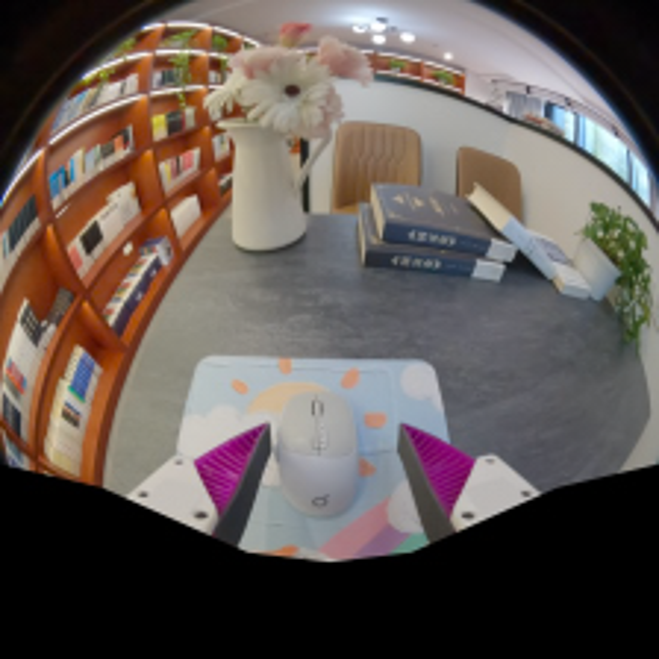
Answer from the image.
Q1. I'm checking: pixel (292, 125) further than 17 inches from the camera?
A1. no

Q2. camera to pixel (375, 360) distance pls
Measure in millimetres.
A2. It's about 262 millimetres away.

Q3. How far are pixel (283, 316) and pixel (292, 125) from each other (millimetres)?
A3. Around 226 millimetres.

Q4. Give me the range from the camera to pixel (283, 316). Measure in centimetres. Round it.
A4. I'd estimate 30 centimetres.

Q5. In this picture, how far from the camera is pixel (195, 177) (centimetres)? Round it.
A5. I'd say 153 centimetres.

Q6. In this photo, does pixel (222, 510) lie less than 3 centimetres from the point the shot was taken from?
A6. no

